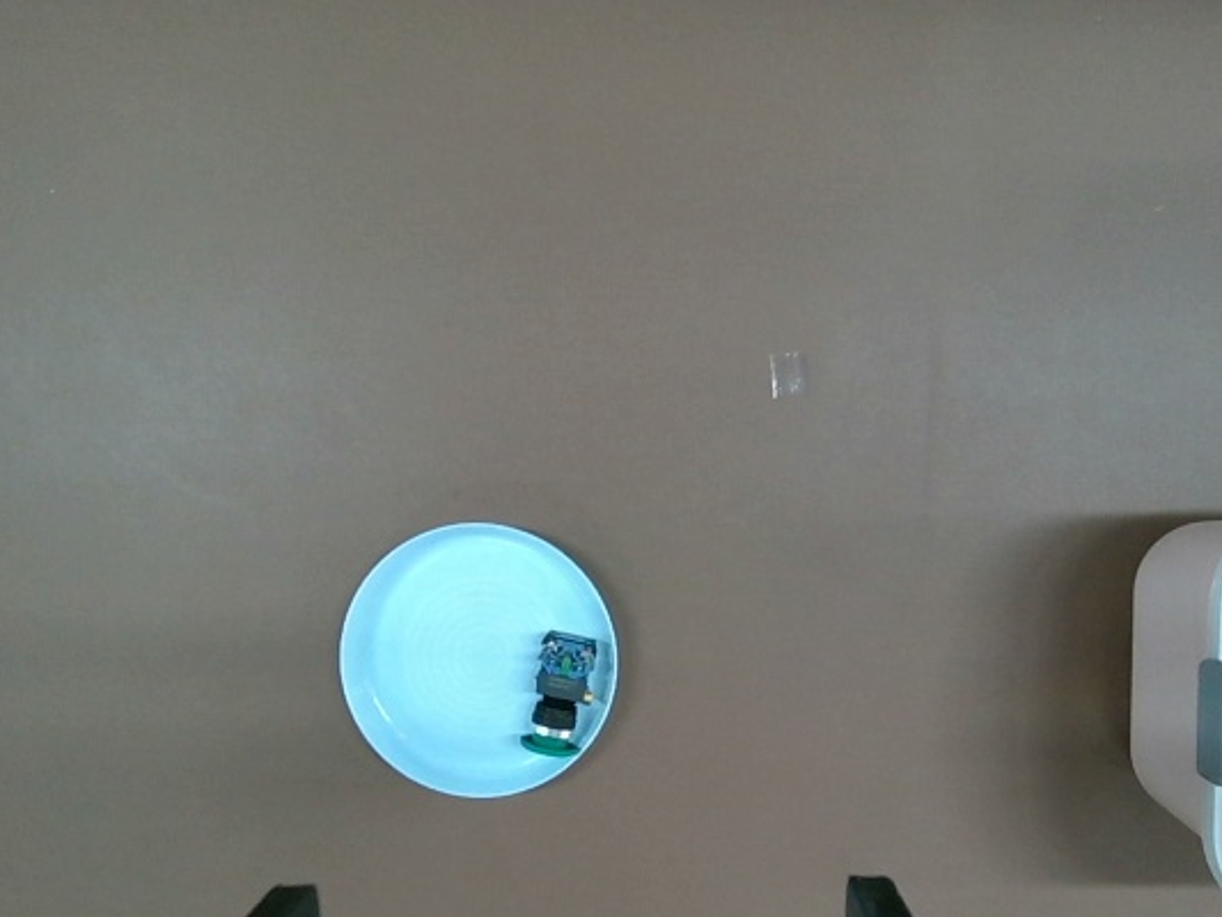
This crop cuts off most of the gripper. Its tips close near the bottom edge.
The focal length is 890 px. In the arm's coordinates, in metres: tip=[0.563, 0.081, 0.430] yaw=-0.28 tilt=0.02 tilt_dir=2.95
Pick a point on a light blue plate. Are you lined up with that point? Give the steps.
Light blue plate: at (450, 617)
Spot straight below the gripper: (645, 595)
Gap right in the picture ≈ -0.130 m
Gap up in the picture ≈ -0.014 m
Picture right, in the arm's axes = (cos(yaw), sin(yaw)) = (cos(-0.28), sin(-0.28)) = (0.961, -0.276)
Picture up, in the arm's axes = (-sin(yaw), cos(yaw)) = (0.276, 0.961)
Move = gap right × picture right + gap up × picture up = -0.130 × (0.961, -0.276) + (-0.014) × (0.276, 0.961) = (-0.129, 0.022) m
Target = tip + move = (0.563, 0.081) + (-0.129, 0.022) = (0.434, 0.103) m
Length of the move = √((-0.129)² + 0.022²) = 0.131 m
Lined up (within 0.02 m)? 0.131 ≥ 0.02, so no
